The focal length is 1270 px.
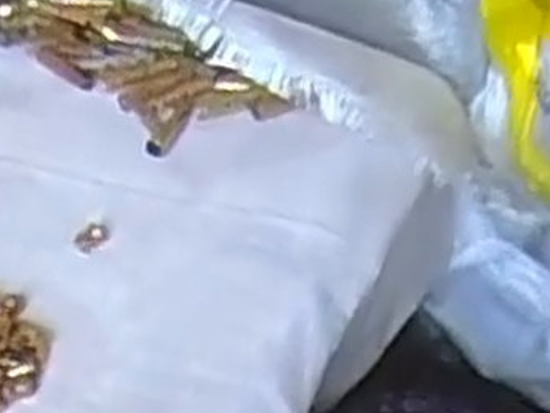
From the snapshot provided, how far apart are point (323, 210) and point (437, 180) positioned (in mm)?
58

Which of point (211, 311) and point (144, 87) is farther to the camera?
point (144, 87)

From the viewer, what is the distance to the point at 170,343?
19.23 inches

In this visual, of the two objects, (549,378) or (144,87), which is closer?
(144,87)

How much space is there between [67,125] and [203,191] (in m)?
0.086

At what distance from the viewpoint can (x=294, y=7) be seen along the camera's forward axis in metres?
0.624

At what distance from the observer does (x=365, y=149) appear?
0.561 meters

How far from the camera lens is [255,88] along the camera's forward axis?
23.47 inches

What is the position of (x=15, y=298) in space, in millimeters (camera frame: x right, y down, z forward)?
(-108, 38, 524)

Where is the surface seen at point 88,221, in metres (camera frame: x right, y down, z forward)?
(-0.081, 0.007, 0.552)

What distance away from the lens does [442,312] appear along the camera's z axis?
2.260 ft

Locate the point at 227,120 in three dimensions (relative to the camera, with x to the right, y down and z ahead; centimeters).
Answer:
(-2.2, -4.0, 59.4)

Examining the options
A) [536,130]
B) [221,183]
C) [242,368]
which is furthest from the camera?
[536,130]

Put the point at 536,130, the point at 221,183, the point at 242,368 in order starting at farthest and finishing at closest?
the point at 536,130
the point at 221,183
the point at 242,368

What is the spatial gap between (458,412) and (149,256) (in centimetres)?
14.4

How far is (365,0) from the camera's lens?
62.2 centimetres

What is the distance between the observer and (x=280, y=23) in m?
0.612

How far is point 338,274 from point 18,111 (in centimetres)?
18.7

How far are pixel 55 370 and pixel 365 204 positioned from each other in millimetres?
152

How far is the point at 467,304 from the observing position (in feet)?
2.233

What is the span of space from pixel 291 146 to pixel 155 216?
0.229 feet

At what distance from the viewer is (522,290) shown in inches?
26.24

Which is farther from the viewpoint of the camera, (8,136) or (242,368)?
(8,136)
